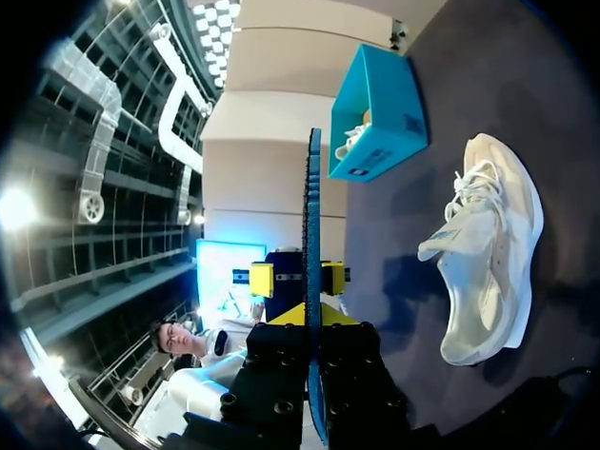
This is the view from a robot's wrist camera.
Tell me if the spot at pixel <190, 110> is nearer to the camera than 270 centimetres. No
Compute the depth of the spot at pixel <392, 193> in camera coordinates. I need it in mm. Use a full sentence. The distance from the camera to the spot at pixel <392, 193> is 502 millimetres.
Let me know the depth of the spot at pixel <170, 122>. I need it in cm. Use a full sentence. In camera coordinates, the spot at pixel <170, 122> has a depth of 425 centimetres.
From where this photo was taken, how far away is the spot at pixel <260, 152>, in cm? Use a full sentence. Measured from the camera, the spot at pixel <260, 152> is 164 centimetres away.
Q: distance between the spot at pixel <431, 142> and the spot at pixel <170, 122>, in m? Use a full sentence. A straight line from the spot at pixel <431, 142> to the spot at pixel <170, 122> would be 6.23 metres long.
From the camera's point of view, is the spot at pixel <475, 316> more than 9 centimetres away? Yes
